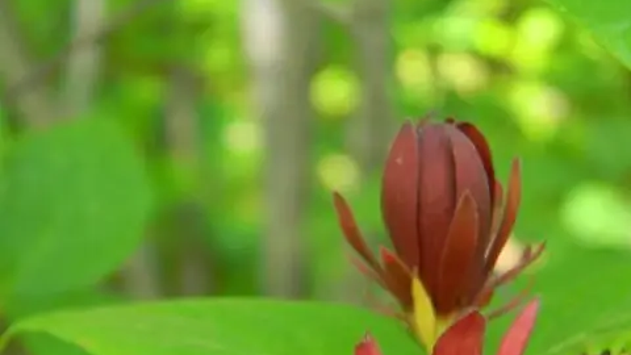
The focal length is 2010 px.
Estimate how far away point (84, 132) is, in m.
0.430
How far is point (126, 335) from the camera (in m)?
0.290
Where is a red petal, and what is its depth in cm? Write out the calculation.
Position in the image: (437, 196)
Opposite edges: (430, 299), (443, 122)
Apparent span = √((443 - 430)² + (299 - 122)²) = 177 px
True span ≈ 2.4 cm
Depth = focal length × true span / apparent span = 2010 × 2.4 / 177 = 27.3 cm
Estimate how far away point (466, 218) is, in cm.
27.3
